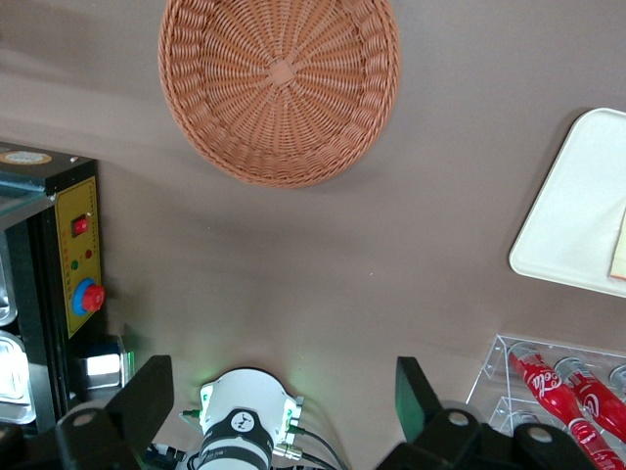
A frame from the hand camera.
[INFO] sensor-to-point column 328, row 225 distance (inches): 23.5
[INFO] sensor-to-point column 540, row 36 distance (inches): 19.2
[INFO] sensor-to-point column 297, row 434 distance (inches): 30.4
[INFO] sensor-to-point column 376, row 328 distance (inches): 26.6
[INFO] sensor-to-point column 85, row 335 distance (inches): 24.1
